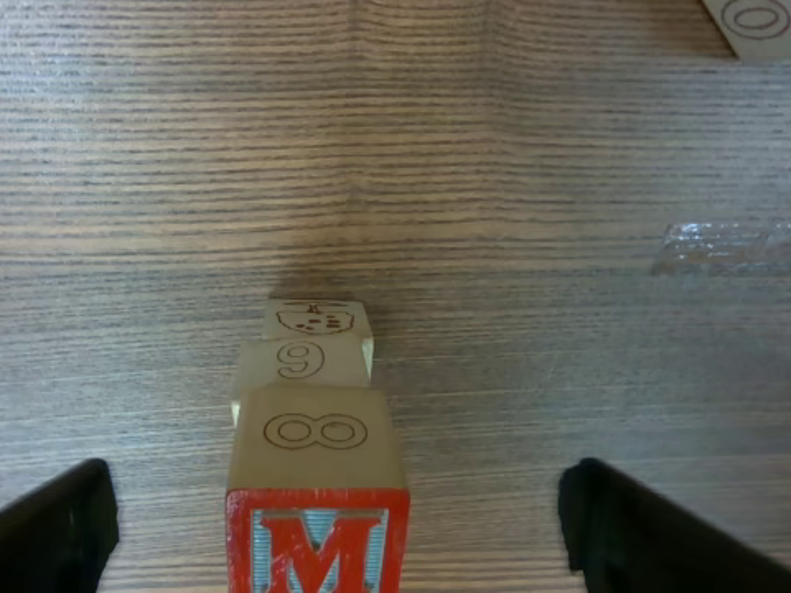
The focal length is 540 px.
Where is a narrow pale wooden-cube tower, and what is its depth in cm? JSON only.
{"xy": [318, 488], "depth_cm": 8.8}
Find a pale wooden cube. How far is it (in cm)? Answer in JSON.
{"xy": [300, 318], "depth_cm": 15.5}
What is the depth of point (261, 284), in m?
0.168
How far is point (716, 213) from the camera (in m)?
0.171
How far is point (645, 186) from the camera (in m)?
0.166
